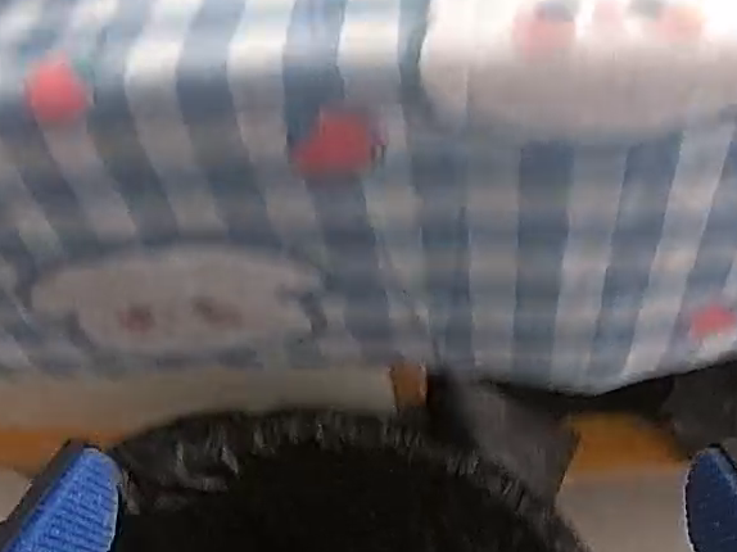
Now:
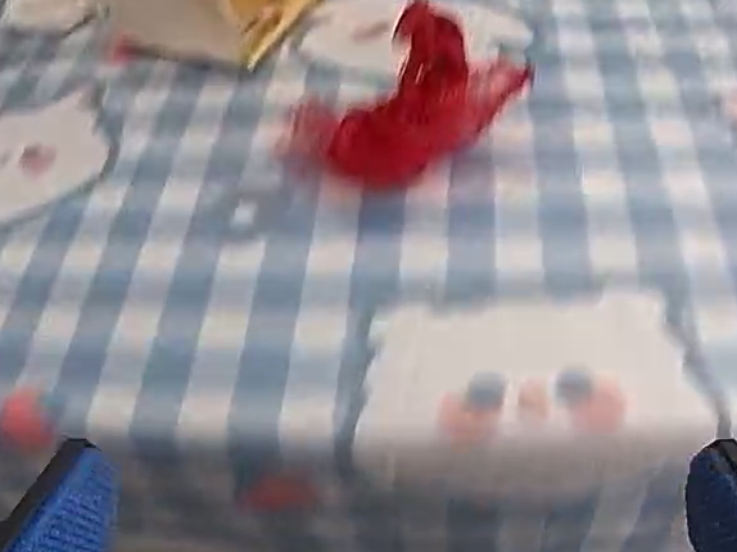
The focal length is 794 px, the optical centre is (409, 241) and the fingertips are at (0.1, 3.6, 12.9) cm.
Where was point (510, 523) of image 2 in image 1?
[584, 185]
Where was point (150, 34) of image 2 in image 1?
out of view
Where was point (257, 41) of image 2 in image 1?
out of view
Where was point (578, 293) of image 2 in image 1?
out of view
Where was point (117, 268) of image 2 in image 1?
out of view
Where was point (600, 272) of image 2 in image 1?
out of view
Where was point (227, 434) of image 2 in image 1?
[282, 66]
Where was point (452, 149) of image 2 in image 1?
out of view
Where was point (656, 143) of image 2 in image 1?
out of view
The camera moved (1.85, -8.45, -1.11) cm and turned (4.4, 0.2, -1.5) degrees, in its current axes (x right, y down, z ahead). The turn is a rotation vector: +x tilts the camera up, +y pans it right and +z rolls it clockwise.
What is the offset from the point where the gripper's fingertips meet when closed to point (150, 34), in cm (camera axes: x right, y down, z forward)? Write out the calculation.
Same point in image 1: out of view, so can't triangulate
Depth by eye ≈ 32.8 cm
Right of the camera ≈ -11.4 cm
Down from the camera ≈ -9.1 cm
Offset = (right, down, depth) - fingertips = (-11.4, -9.1, 32.8) - (0.1, 3.6, 12.9) = (-11.5, -12.7, 19.9) cm
Between the fingers? no
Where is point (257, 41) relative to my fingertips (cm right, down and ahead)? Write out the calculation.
Same point in image 1: out of view, so can't triangulate
Depth by eye ≈ 32.3 cm
Right of the camera ≈ -6.4 cm
Down from the camera ≈ -8.4 cm
Offset = (right, down, depth) - fingertips = (-6.4, -8.4, 32.3) - (0.1, 3.6, 12.9) = (-6.5, -12.0, 19.4) cm
Between the fingers? no
